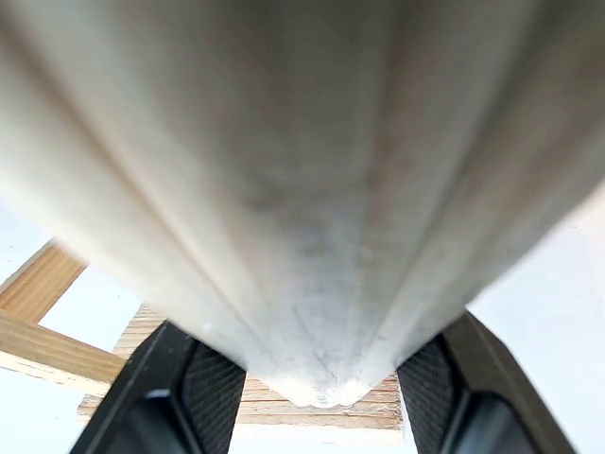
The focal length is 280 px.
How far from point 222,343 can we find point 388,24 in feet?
0.21

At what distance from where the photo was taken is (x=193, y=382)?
0.06m

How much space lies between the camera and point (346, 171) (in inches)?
1.45

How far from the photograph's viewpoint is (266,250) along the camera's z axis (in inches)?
1.80

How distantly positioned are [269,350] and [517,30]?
0.07 metres

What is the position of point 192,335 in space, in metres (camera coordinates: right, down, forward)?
(-0.026, 0.020, 0.063)

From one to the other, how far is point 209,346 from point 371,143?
55 mm

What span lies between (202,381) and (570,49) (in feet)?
0.26

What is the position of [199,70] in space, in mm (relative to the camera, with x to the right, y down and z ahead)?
(-12, -19, 31)

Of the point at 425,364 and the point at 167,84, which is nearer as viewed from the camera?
the point at 167,84

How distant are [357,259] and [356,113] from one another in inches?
0.90

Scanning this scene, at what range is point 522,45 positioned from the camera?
3.1 centimetres

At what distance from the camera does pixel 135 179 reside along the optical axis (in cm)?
3.8

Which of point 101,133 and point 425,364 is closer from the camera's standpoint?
point 101,133

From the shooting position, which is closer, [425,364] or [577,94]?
[577,94]

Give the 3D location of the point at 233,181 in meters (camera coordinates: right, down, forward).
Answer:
(-0.010, -0.008, 0.038)

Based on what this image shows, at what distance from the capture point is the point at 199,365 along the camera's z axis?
61 mm

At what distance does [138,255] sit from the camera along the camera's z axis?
4.8cm

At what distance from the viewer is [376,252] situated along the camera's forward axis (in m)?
0.05

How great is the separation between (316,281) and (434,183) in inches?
0.97

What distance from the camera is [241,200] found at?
39mm
